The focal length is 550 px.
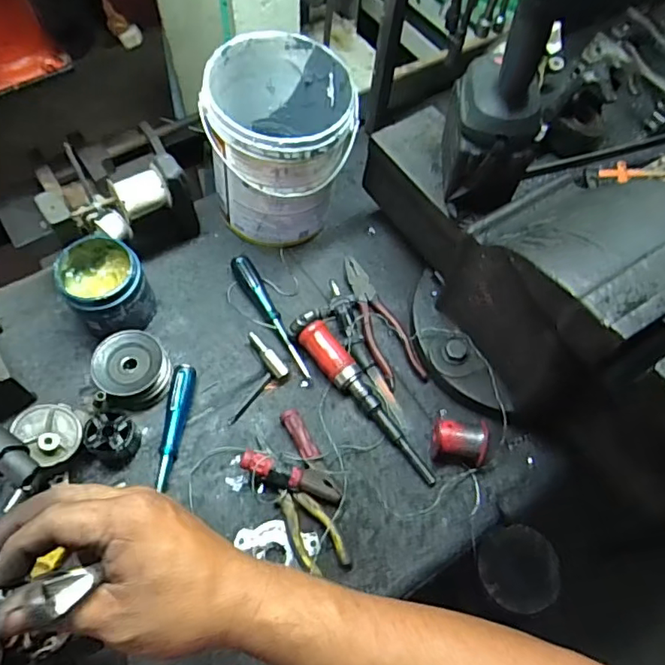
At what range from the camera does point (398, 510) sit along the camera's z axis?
612mm

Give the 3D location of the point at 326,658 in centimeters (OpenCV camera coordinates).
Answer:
(-0.3, 18.2, 30.9)

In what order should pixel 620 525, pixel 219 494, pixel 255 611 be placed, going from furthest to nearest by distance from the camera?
pixel 620 525 > pixel 219 494 > pixel 255 611

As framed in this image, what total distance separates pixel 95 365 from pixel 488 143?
1.582 ft

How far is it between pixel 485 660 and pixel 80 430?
0.46m

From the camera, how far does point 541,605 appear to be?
130.1cm

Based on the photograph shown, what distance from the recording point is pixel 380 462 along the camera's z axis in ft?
2.08

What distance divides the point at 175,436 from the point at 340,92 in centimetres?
45.0

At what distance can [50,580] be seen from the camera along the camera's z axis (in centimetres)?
27.4

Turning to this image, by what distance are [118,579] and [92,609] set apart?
0.02m

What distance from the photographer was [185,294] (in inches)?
28.35

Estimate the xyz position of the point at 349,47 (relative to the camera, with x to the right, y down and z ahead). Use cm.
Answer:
(3.2, -55.6, 106.2)

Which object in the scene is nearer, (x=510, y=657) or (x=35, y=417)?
(x=510, y=657)

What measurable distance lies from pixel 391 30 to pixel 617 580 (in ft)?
5.04

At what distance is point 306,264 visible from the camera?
0.76 meters

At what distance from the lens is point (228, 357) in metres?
0.68

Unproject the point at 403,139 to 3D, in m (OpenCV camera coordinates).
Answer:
(0.086, -0.232, 0.657)

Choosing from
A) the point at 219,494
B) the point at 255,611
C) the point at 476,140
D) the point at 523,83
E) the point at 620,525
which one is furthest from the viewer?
the point at 620,525

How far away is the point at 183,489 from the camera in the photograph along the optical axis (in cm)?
61.2

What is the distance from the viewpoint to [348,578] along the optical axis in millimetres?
580

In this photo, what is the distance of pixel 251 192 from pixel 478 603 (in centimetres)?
110.6

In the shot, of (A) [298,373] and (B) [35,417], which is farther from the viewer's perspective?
(A) [298,373]

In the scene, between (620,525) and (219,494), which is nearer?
(219,494)
